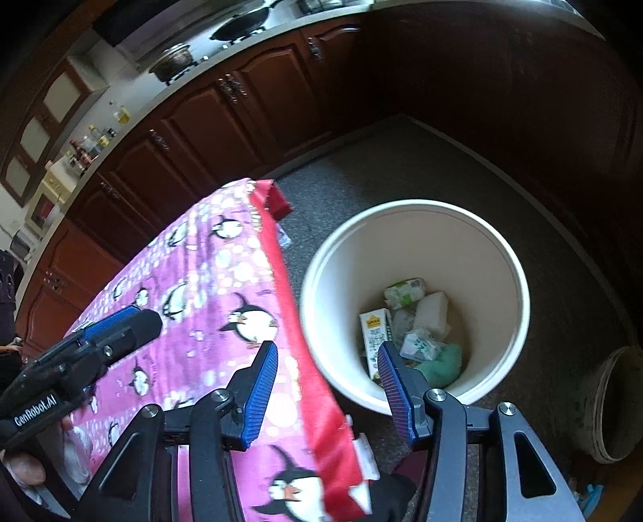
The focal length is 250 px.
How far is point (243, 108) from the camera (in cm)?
90.1
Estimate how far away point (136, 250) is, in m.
1.21
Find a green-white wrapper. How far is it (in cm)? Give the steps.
Pixel: (404, 291)
Endpoints: (384, 300), (426, 287)
Size in the image = √((426 − 384)² + (300 − 287)²) = 44 px
Actual size ≈ 8.7 cm
Depth = focal length × actual size / size in the image = 250 × 8.7 / 44 = 49.4 cm
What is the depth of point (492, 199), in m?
0.77
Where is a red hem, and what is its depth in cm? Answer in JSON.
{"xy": [306, 361], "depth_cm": 20.4}
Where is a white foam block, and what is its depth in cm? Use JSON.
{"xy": [434, 313], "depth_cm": 43.5}
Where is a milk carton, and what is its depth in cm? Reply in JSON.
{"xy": [374, 329], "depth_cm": 43.0}
